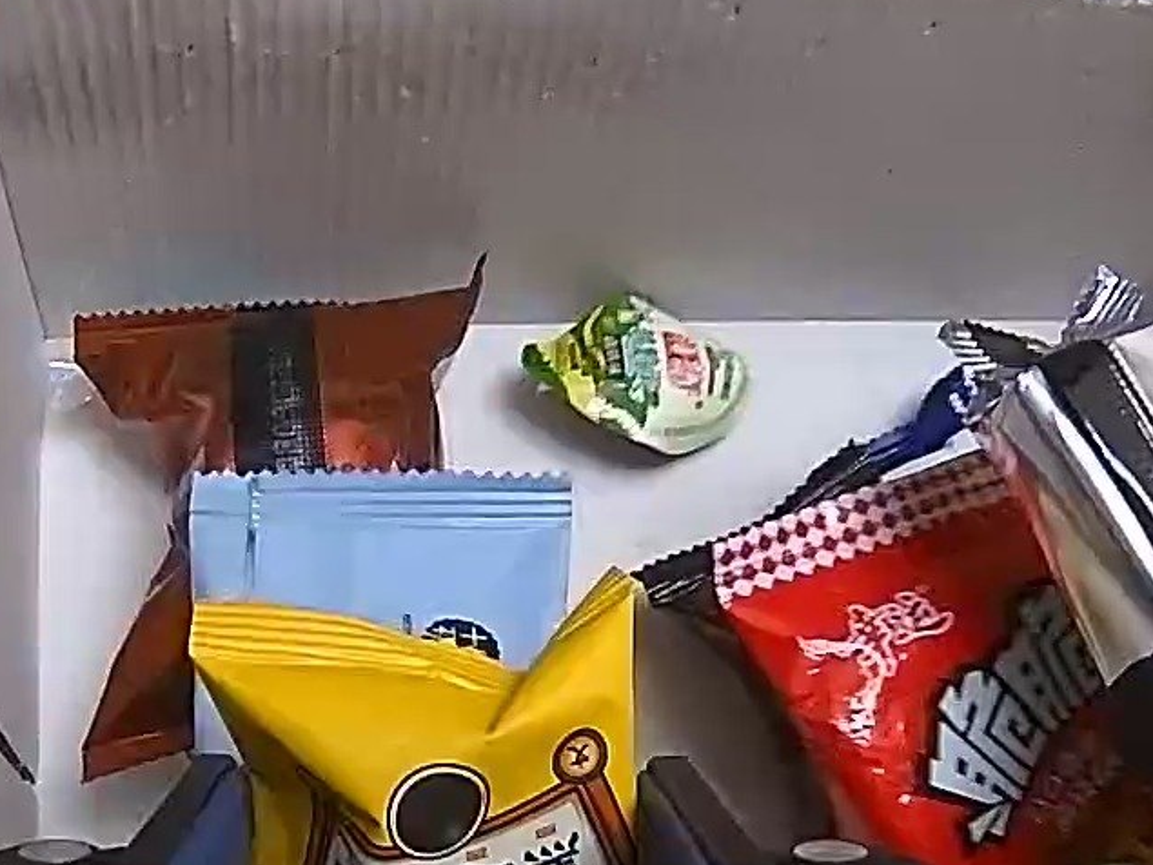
- To make the yellow snack packet seen at <431, 813> as far from the camera as the small green candy seen at <638, 386>, which way would the yellow snack packet seen at <431, 813> need to move, away from the camera or toward the camera?
- Away from the camera
- With sorted(objs, key=lambda o: -o.x), would the light blue packet seen at <382, 553> appear before or after a detection at the image's centre column?
- After
- Say someone nudges the light blue packet seen at <382, 553> straight toward the middle of the picture. Would it slide right or left?
- Right
- Seen from behind a backlit sign showing this photo, does the red packet seen at <926, 686> appear to the right or left of the yellow snack packet seen at <431, 813>?
- Left
- Would the red packet seen at <926, 686> appear on the right or left if this photo were shown unmirrored?
- Right
